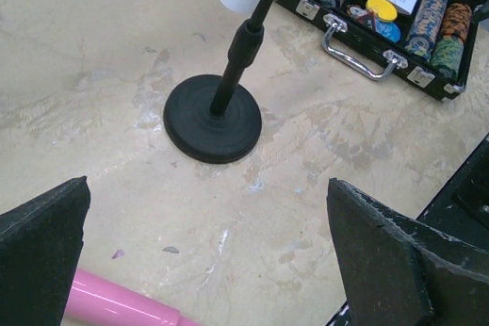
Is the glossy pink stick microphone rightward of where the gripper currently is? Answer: nope
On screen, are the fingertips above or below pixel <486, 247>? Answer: above
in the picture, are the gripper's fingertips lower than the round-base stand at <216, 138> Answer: yep
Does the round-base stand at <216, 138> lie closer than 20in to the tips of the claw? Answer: yep
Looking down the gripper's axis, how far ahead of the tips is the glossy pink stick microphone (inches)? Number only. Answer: 0.7
